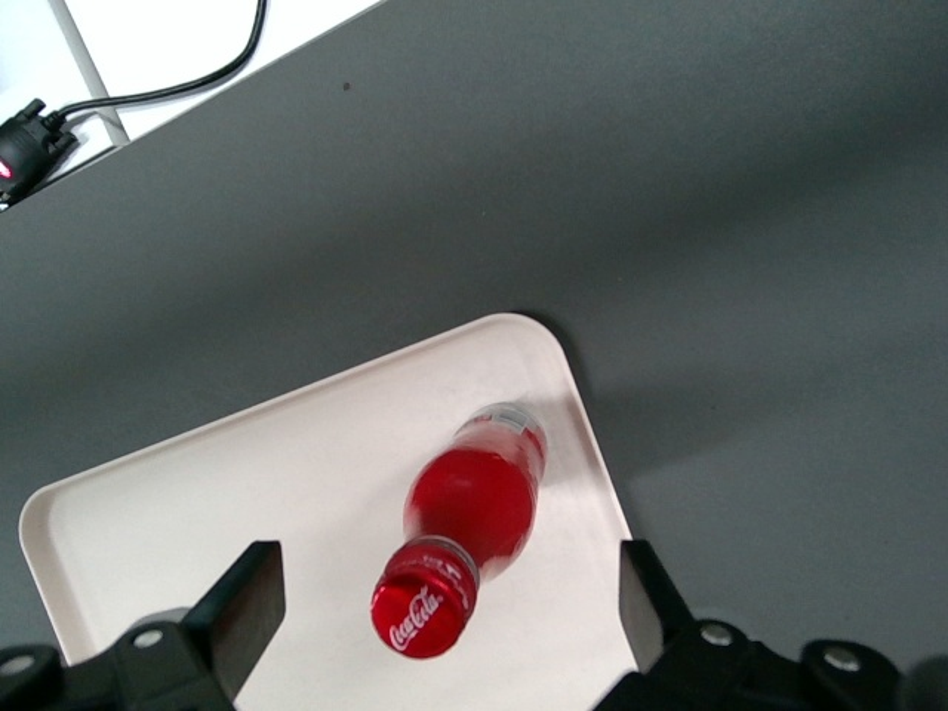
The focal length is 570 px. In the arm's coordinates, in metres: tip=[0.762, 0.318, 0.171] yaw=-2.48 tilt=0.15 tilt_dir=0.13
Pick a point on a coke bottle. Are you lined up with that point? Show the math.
Coke bottle: pixel (474, 525)
Where the gripper would land: (474, 495)
Gap right in the image ≈ 0.001 m
Gap up in the image ≈ -0.008 m
Image right, in the arm's axes = (cos(yaw), sin(yaw)) = (cos(-2.48), sin(-2.48)) = (-0.789, -0.614)
Image up, in the arm's axes = (-sin(yaw), cos(yaw)) = (0.614, -0.789)
Move = gap right · image right + gap up · image up = 0.001 · (-0.789, -0.614) + (-0.008) · (0.614, -0.789) = (-0.006, 0.006) m
New position = tip + move = (0.762, 0.318) + (-0.006, 0.006) = (0.756, 0.324) m
Length of the move = √((-0.006)² + 0.006²) = 0.008 m
Lined up (within 0.02 m)? 0.008 < 0.02, so yes
